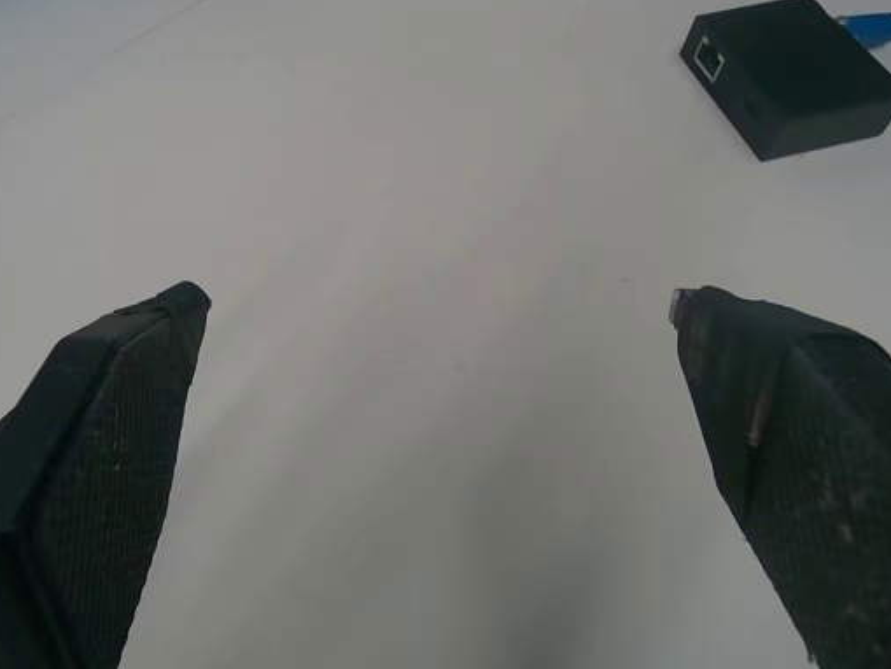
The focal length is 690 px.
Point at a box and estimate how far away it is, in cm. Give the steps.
Location: (795, 72)
Edges: (720, 11), (850, 141)
Size in the image = sqrt((850 - 720)^2 + (141 - 11)^2) = 184 px
Actual size: about 6.0 cm
Depth = focal length * actual size / size in the image = 690 * 6.0 / 184 = 22.5 cm
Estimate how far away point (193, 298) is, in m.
0.100
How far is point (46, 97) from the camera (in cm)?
25.7
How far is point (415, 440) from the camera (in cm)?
15.8
